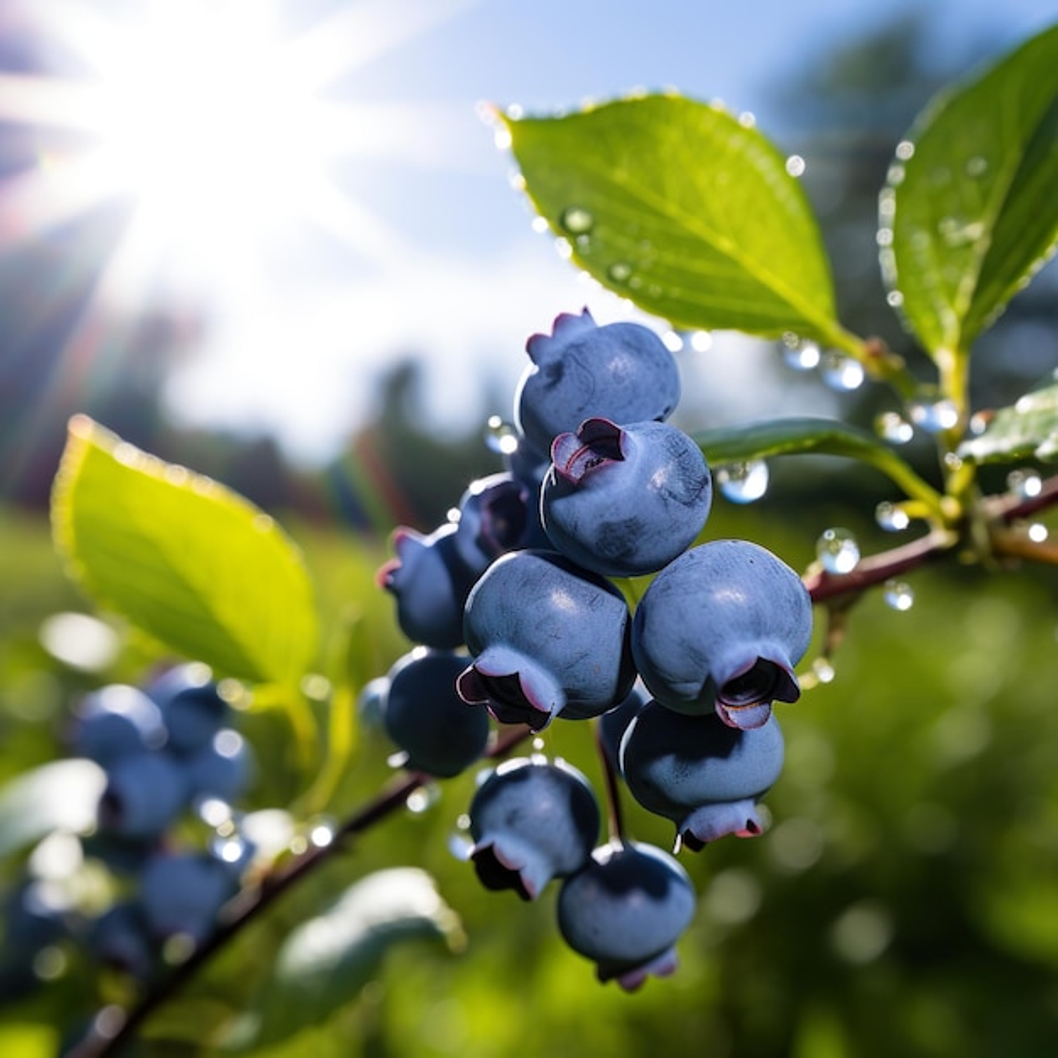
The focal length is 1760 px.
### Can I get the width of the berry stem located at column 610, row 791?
0.1 cm

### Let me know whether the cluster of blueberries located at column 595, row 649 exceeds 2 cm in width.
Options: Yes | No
Yes

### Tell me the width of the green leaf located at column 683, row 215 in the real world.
2.1 cm

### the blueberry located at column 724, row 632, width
1.4 cm

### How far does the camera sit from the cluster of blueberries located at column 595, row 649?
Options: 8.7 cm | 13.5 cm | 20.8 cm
13.5 cm

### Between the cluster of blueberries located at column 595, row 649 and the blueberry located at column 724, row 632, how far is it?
1.1 cm

